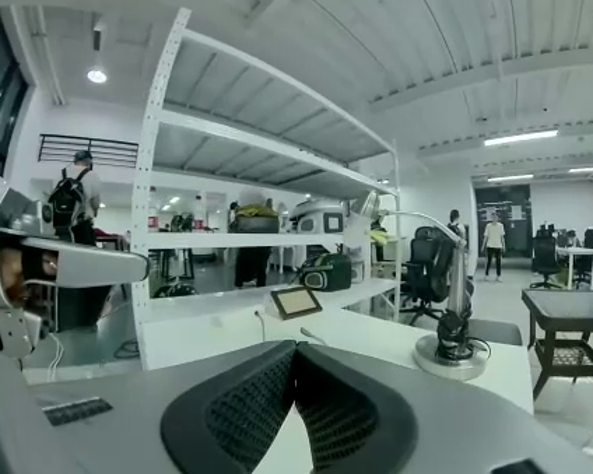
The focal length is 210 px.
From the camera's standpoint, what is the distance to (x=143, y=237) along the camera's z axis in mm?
564

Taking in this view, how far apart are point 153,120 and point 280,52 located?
196.3 centimetres

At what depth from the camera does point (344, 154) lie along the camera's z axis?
2.009 meters

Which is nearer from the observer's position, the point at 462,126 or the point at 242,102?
the point at 242,102

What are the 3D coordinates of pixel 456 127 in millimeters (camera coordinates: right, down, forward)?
(2778, -1888, 2881)

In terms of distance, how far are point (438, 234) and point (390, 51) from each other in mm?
2393

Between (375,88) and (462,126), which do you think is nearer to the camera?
(375,88)

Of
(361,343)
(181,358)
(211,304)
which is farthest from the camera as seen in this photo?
(211,304)

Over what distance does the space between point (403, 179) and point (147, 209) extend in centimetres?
567.2

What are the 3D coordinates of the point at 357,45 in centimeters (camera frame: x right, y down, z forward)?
(60.9, -192.9, 163.3)

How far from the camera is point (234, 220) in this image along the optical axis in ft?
4.027

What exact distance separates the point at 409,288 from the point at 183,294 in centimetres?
227.6

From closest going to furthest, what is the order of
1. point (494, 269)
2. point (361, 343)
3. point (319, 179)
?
point (361, 343)
point (319, 179)
point (494, 269)

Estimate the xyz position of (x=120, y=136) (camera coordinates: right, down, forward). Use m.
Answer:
(-4.596, -2.611, 4.260)

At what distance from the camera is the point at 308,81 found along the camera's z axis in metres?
2.233

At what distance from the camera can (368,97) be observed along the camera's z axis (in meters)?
2.486

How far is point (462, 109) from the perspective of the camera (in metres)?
2.366

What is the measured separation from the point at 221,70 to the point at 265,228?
898 mm

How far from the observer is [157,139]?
29.80 inches

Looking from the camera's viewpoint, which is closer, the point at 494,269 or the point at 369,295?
the point at 369,295

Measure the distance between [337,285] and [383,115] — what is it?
9.286ft

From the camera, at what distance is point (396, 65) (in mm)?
1830

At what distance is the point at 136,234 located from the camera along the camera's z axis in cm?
55.0
